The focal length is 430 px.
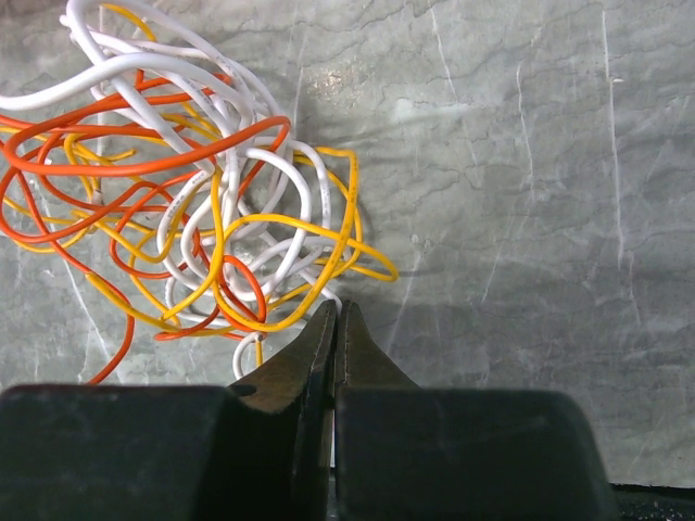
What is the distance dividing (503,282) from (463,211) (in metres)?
0.026

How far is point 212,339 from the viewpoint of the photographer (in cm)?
17.0

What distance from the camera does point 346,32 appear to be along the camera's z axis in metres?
0.128

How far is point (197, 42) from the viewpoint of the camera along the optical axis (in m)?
0.113

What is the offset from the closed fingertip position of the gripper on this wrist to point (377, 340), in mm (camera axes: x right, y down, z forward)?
(13, 11, 3)

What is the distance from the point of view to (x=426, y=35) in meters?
0.123

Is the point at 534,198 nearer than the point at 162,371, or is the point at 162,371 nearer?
the point at 534,198

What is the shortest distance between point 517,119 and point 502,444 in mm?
112

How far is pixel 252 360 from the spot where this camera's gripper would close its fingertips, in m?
0.046

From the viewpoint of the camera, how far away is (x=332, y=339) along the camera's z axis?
108 millimetres

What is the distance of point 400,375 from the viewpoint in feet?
0.272

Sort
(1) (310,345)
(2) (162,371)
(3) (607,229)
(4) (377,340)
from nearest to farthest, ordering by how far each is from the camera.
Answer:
(1) (310,345)
(3) (607,229)
(4) (377,340)
(2) (162,371)

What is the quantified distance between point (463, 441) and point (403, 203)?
11.1cm

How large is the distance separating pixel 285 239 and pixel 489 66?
0.280 ft

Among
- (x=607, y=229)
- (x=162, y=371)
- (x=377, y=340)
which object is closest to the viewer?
(x=607, y=229)

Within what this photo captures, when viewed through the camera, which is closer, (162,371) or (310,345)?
(310,345)

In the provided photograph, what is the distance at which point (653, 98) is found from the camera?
4.46 inches

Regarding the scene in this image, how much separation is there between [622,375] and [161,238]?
0.156 metres

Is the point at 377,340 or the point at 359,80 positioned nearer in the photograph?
the point at 359,80

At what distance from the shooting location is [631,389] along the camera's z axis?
0.442 ft

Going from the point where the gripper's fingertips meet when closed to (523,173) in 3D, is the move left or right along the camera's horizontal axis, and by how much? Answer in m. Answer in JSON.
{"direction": "right", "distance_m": 0.055}

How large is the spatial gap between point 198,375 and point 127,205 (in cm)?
7.3

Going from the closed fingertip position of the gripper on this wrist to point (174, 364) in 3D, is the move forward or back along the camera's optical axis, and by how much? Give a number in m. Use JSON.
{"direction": "forward", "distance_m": 0.029}

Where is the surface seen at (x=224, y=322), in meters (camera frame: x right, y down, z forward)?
(-0.049, 0.024, 0.159)

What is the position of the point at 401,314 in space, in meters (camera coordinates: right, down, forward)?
(0.016, 0.019, 0.147)

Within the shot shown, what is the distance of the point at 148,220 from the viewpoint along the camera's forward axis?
159mm

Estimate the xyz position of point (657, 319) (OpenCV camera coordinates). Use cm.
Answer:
(9.1, 1.9, 12.8)
